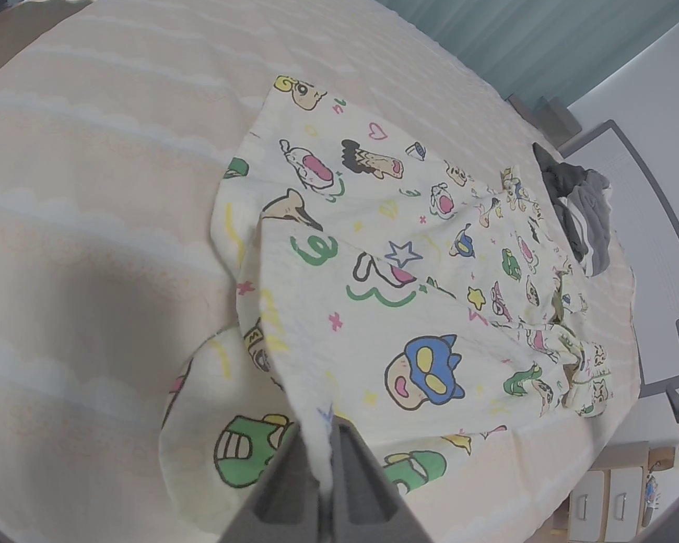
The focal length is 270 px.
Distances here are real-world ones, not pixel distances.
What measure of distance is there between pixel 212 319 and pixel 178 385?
35 millimetres

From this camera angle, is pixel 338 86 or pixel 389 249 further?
pixel 338 86

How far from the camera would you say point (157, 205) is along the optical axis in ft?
0.419

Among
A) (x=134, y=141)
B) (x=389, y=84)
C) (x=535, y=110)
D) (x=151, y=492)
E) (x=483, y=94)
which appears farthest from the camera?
(x=535, y=110)

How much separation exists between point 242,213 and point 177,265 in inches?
1.65

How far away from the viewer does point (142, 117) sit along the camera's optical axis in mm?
142

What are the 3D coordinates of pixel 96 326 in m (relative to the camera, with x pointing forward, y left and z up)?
(0.091, 0.106, -0.024)

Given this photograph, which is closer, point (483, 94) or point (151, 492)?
point (151, 492)

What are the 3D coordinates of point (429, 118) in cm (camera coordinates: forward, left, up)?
(37.7, -14.0, 23.5)

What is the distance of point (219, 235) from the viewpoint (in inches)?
4.83

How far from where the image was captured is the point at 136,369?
9.4 cm

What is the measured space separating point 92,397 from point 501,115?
3.780 feet

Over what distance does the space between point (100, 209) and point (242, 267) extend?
8.7 centimetres

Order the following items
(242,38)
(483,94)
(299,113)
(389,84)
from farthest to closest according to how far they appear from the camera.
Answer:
(483,94), (389,84), (242,38), (299,113)

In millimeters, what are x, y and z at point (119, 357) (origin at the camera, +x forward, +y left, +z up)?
(92, 94, -37)

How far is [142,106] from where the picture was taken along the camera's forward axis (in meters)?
0.145

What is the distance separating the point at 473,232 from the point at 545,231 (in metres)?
0.321

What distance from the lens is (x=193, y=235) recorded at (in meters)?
0.132

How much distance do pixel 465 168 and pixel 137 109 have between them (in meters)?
0.391

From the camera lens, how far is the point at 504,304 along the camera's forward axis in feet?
0.849

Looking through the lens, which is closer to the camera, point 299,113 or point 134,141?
point 134,141

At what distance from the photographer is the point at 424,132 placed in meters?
0.339

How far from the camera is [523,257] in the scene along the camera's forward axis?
34.9 centimetres
